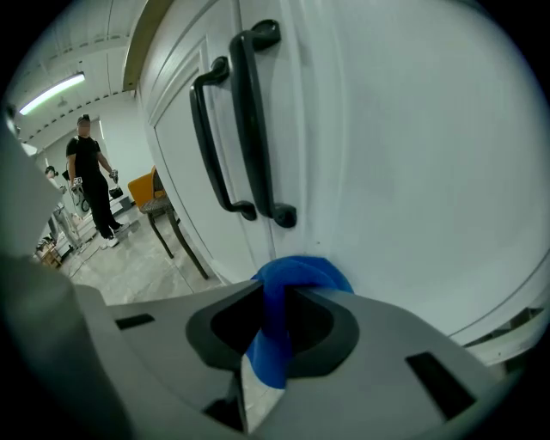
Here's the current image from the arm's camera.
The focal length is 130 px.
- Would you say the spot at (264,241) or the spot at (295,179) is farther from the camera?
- the spot at (264,241)
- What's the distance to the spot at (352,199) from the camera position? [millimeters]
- 60 mm
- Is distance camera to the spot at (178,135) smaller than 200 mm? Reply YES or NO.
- YES
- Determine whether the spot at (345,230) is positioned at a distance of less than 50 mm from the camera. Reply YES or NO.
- NO
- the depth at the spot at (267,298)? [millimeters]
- 91 mm
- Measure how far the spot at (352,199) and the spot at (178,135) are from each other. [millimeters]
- 192 mm
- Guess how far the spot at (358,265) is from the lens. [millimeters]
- 79 mm
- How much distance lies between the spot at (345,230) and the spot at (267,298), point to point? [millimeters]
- 76 mm
